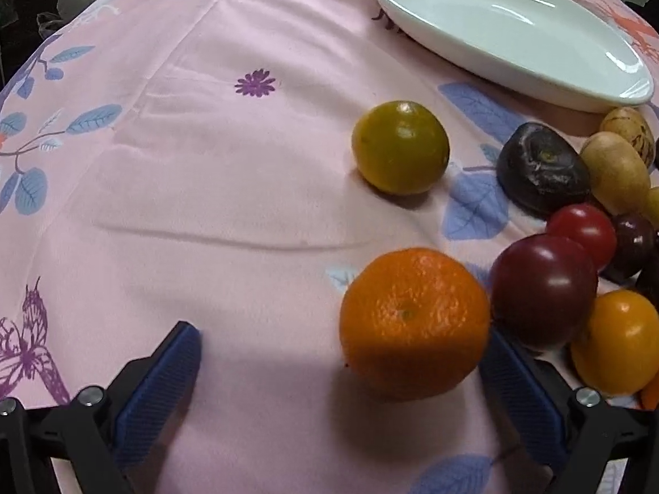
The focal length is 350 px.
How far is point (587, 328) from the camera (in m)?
0.09
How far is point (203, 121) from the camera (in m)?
0.17
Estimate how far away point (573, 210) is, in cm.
11.6
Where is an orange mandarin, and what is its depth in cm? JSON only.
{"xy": [415, 321], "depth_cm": 8.6}
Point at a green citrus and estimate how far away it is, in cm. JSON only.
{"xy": [400, 147], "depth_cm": 12.5}
